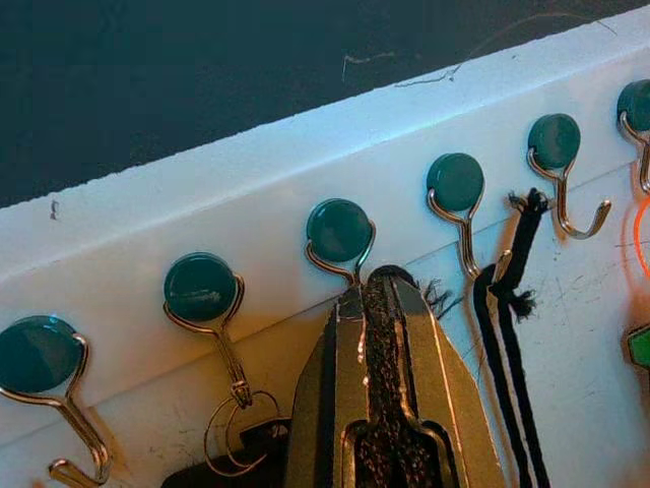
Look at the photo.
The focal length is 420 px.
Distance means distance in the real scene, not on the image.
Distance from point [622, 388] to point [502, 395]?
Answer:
6.0 cm
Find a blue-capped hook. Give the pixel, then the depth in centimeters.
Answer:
[340, 236], 11.6 cm
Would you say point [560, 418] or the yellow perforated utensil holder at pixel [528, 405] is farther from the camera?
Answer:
I'd need a view that shows the yellow perforated utensil holder, and this one doesn't.
